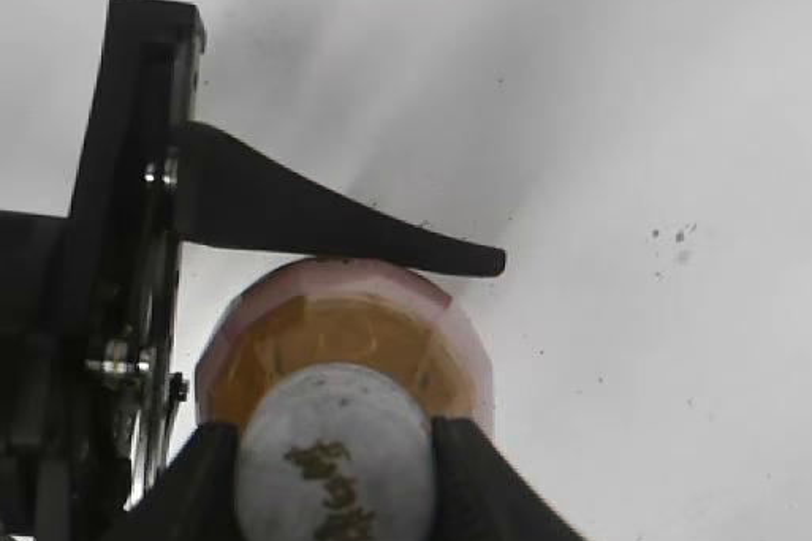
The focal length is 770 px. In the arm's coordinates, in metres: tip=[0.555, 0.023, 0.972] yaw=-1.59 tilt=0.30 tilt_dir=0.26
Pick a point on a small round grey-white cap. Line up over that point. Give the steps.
Small round grey-white cap: pixel (337, 476)
Going straight down, the gripper lands at: (338, 480)
Error right in the picture ≈ 0.001 m
Error up in the picture ≈ 0.006 m
Picture right, in the arm's axes = (cos(yaw), sin(yaw)) = (cos(-1.59), sin(-1.59)) = (-0.019, -1.000)
Picture up, in the arm's axes = (-sin(yaw), cos(yaw)) = (1.000, -0.019)
Move = error right · picture right + error up · picture up = 0.001 · (-0.019, -1.000) + 0.006 · (1.000, -0.019) = (0.006, -0.001) m
Target = tip + move = (0.555, 0.023) + (0.006, -0.001) = (0.561, 0.022) m
Length of the move = √(0.006² + (-0.001)²) = 0.006 m
Already lined up (within 0.02 m)? 0.006 < 0.02, so yes
